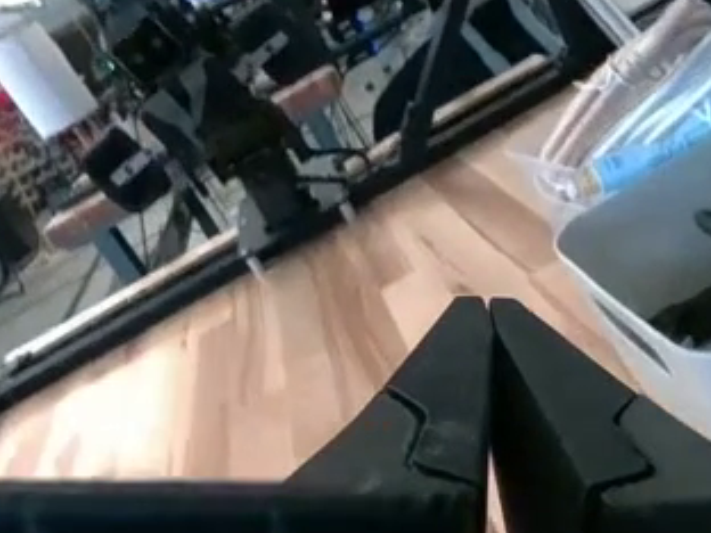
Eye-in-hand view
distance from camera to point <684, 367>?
243 mm.
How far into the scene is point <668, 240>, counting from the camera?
351 mm.
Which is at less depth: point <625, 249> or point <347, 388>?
Point <625, 249>.
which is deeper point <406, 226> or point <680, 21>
Point <406, 226>.
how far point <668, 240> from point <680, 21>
113 mm.
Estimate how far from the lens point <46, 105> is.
1985 mm.
